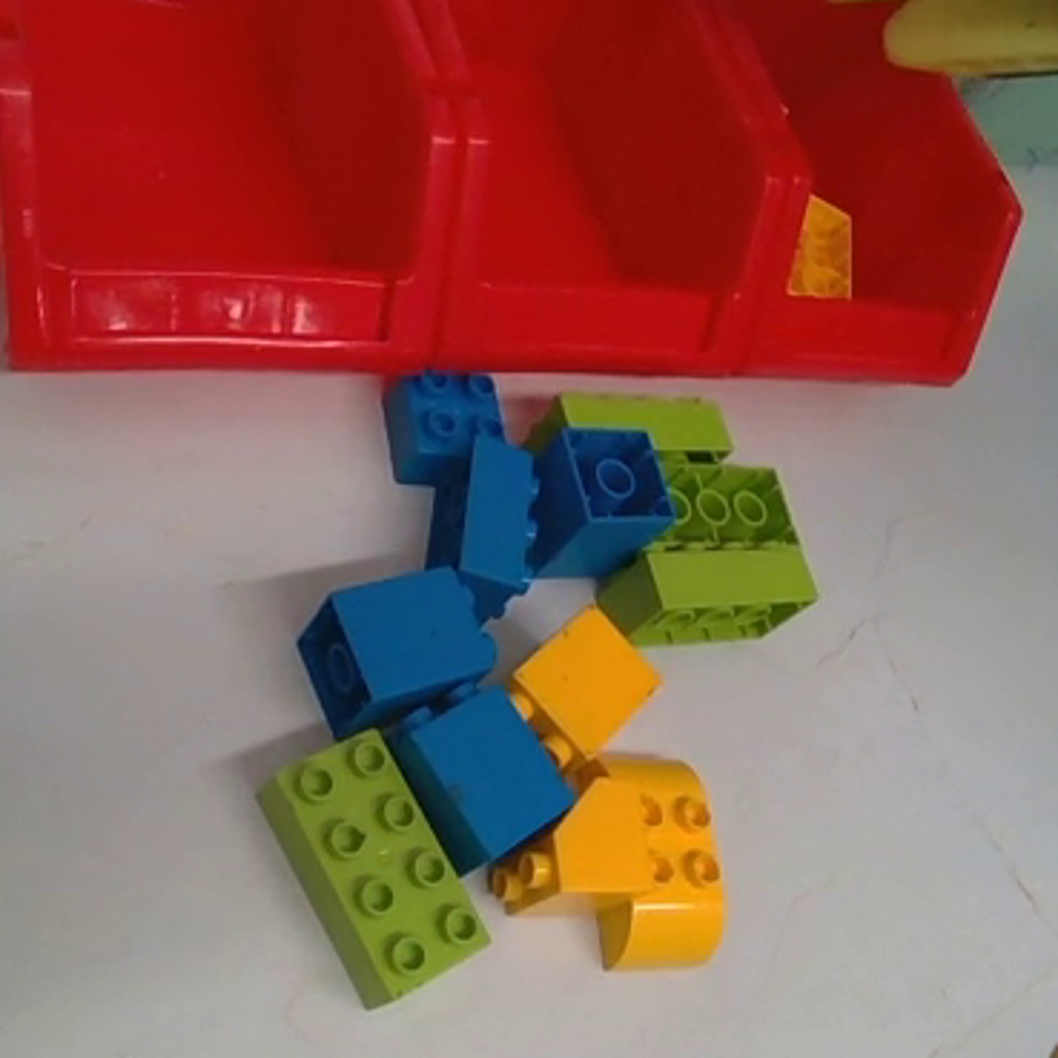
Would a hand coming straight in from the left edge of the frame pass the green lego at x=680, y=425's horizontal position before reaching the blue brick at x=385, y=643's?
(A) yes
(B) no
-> B
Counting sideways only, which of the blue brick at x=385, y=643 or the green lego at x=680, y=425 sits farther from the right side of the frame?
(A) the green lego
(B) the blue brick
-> B
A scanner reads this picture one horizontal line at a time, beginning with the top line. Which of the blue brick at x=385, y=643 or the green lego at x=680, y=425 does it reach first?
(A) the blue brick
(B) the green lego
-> B
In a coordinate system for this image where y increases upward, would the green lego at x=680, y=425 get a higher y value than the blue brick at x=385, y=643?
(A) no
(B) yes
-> B
